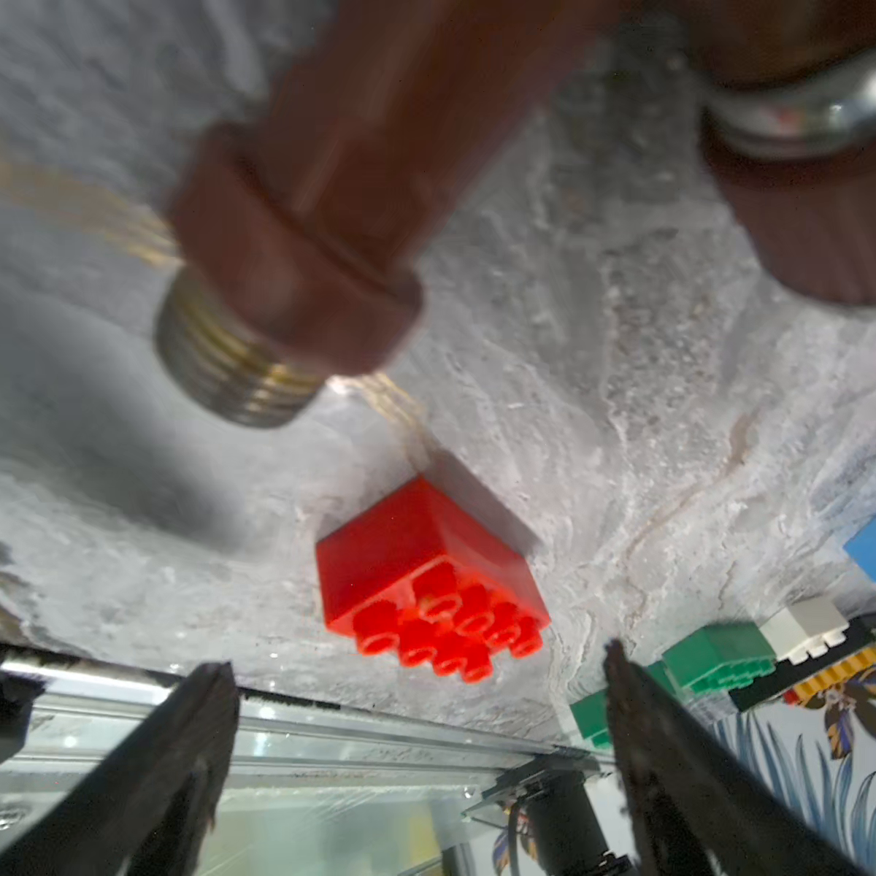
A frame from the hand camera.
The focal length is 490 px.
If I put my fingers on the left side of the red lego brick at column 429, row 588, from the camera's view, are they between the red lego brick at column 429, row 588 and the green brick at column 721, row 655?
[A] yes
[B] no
[B]
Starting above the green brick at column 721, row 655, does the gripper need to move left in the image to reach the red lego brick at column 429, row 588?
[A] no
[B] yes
[B]
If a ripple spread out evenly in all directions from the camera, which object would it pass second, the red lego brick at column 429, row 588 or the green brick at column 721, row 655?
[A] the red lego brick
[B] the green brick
[B]
